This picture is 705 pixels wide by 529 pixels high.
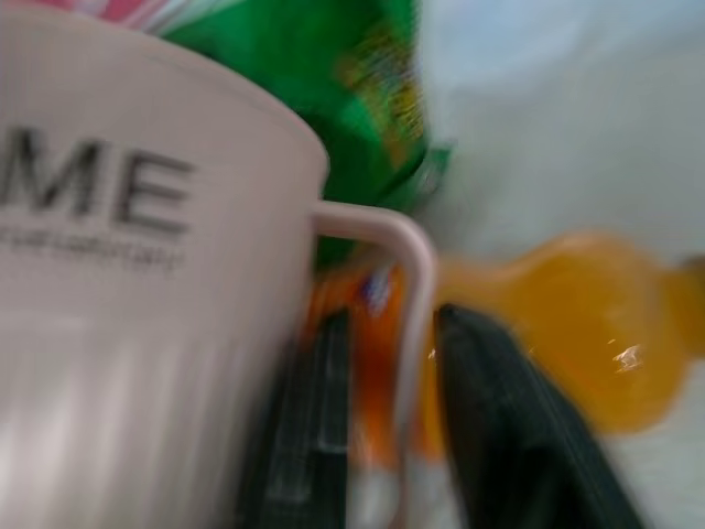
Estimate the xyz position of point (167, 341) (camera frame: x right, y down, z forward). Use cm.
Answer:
(-2.7, 1.2, 6.5)

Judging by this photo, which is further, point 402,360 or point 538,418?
point 402,360

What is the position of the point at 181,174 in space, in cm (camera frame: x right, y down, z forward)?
(-2.6, -1.4, 6.8)

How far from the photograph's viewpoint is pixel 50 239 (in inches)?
2.41

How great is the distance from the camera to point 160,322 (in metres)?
0.06

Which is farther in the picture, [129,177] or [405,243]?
[405,243]

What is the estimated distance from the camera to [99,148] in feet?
0.21

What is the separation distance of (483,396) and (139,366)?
0.171ft

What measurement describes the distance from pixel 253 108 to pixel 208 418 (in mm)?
52

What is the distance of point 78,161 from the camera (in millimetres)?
62

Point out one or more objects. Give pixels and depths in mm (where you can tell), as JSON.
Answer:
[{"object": "orange bottle", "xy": [585, 320]}, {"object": "green packet", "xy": [353, 66]}, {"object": "pale mug", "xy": [133, 288], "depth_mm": 63}]

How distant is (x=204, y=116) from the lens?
0.228 feet

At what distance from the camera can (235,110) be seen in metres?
0.07

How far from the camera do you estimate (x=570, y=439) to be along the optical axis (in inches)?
2.41

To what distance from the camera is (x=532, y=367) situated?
7.0 centimetres

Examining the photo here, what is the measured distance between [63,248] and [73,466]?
31 mm
